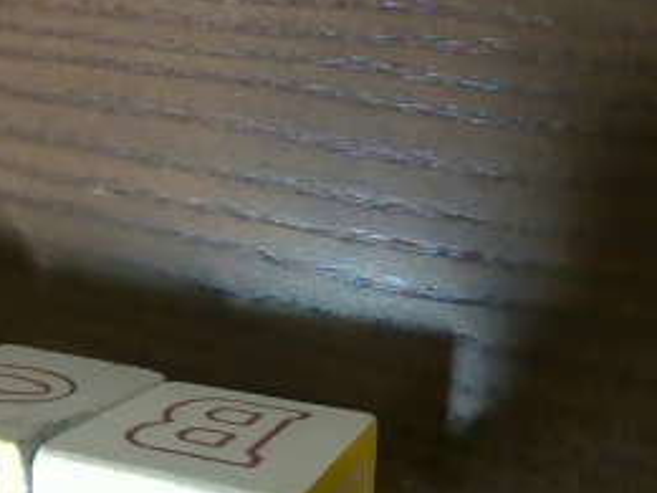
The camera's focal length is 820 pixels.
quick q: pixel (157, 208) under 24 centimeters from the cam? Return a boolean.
true
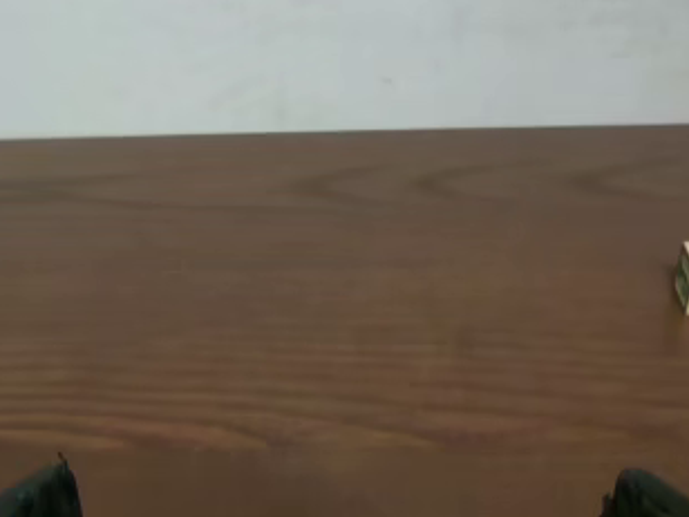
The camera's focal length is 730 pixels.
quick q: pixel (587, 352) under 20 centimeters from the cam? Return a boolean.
false
